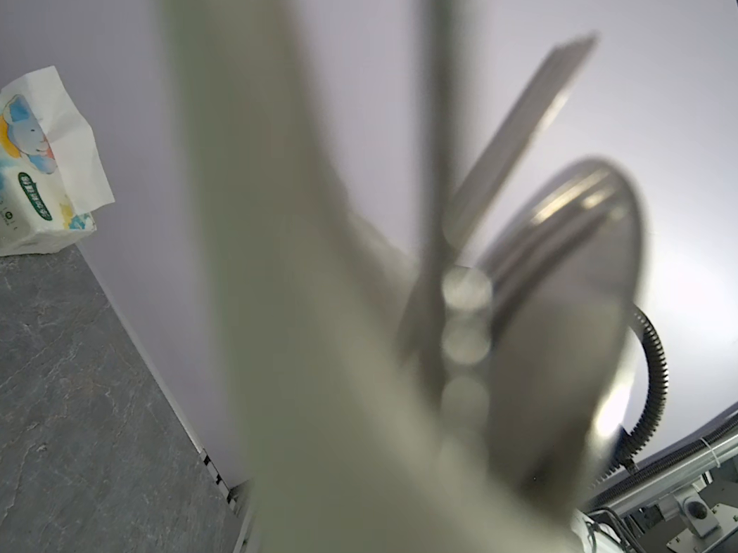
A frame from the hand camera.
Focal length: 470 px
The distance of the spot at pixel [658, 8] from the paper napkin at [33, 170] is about 0.773 metres.
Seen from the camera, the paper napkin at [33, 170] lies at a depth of 0.466 metres.
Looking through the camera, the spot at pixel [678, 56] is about 0.622 metres away.
